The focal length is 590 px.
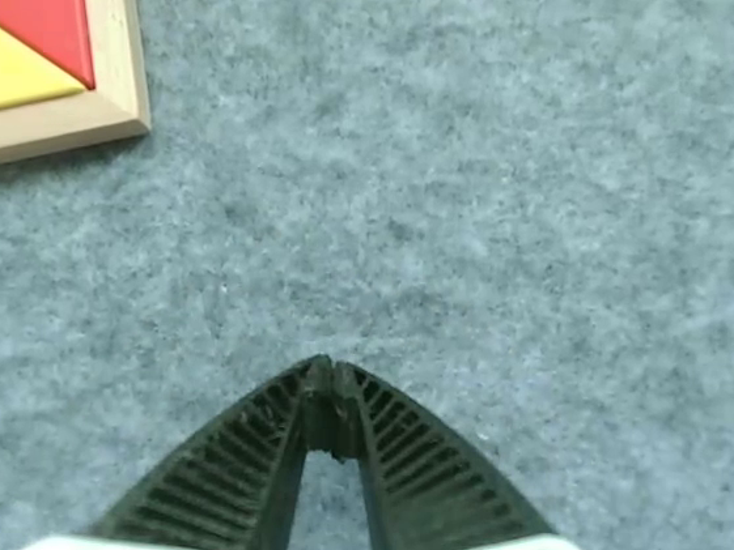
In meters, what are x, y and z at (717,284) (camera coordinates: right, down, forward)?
(0.080, 0.002, 0.135)

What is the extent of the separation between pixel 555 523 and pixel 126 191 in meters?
0.126

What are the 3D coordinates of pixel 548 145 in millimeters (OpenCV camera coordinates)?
(44, -31, 141)

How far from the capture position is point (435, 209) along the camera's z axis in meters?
0.140

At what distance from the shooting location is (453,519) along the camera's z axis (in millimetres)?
83

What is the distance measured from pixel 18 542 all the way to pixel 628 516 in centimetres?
13.6

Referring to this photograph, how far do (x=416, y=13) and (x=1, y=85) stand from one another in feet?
0.333

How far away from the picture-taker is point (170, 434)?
0.449 feet

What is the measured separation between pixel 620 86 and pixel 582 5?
0.023m

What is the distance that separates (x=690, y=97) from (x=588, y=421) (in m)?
0.081

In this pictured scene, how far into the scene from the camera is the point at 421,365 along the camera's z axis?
0.136 meters

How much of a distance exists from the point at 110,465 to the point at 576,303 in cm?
11.3

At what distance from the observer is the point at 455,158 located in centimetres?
14.2

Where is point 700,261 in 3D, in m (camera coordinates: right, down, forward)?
(0.077, -0.003, 0.136)

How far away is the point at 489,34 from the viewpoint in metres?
0.145

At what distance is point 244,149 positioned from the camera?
5.72 inches

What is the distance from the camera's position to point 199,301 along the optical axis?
0.141m

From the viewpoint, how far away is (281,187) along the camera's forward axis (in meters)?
0.143
